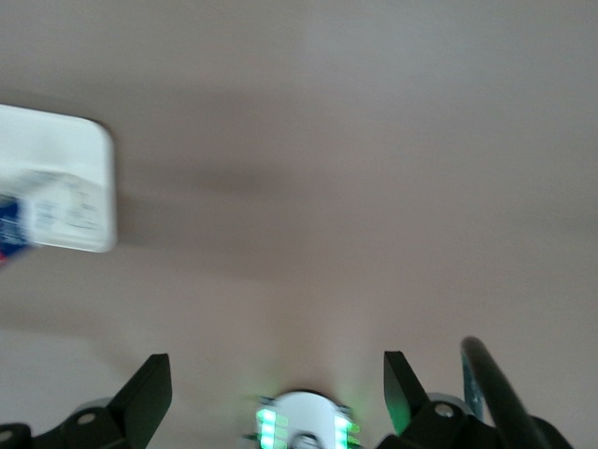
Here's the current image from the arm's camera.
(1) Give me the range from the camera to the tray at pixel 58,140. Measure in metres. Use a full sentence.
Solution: Measured from the camera, the tray at pixel 58,140 is 0.540 m away.
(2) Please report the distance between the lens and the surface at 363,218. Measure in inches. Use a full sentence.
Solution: The estimated depth of the surface at 363,218 from the camera is 23.1 in.
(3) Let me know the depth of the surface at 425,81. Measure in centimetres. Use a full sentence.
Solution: Relative to the camera, the surface at 425,81 sits at a depth of 50.1 cm.
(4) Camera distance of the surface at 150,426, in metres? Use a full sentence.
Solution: From the viewpoint of this photo, the surface at 150,426 is 0.127 m away.
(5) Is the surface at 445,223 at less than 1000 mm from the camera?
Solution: yes
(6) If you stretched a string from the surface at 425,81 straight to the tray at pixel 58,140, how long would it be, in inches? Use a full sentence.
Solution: Going straight from the surface at 425,81 to the tray at pixel 58,140 covers 21.5 in.
